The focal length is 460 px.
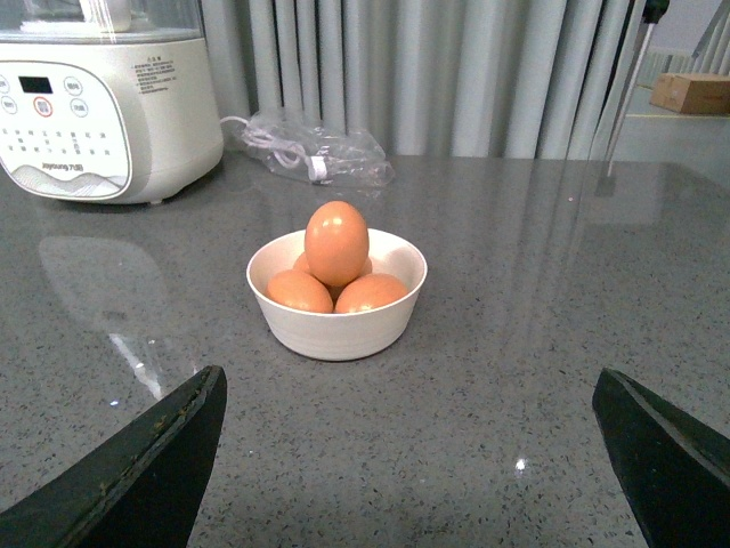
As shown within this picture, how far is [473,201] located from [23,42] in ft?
1.58

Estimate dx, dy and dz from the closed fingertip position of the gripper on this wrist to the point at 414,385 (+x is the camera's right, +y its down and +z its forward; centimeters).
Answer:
(2.2, 4.2, 17.6)

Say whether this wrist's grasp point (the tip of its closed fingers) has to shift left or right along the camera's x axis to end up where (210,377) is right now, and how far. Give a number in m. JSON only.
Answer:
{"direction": "left", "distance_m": 0.039}

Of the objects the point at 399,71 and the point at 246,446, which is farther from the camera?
the point at 399,71

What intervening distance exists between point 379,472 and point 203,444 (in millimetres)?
155

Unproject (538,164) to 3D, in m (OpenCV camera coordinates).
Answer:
(0.258, -0.171, 0.674)

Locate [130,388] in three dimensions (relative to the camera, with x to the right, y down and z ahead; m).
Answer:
(-0.142, 0.066, 0.273)

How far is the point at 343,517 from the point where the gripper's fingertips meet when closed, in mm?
136

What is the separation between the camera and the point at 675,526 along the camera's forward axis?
0.08m

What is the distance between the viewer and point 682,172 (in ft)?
2.10

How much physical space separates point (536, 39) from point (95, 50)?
54.6 cm

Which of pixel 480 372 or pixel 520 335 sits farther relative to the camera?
pixel 520 335

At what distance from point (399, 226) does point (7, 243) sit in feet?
1.27

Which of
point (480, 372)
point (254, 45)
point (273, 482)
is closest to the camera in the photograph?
point (273, 482)

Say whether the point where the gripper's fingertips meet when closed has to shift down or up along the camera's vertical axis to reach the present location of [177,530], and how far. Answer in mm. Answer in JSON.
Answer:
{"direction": "down", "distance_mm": 23}

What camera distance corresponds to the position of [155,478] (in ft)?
0.24

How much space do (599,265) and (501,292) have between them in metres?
0.11

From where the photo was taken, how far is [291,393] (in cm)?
27.0

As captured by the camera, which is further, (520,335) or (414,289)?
(520,335)

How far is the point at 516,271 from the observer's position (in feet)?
1.31

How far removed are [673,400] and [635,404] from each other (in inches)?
8.99

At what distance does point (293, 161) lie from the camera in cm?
62.1

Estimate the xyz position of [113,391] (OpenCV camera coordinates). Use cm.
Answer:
(-15.2, 6.7, 27.1)

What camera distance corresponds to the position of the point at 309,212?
20.13 inches

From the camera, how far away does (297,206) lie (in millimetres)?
527

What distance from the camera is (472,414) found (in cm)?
25.6

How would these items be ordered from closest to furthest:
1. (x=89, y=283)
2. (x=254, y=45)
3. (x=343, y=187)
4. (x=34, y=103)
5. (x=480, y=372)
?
(x=480, y=372) < (x=89, y=283) < (x=34, y=103) < (x=343, y=187) < (x=254, y=45)
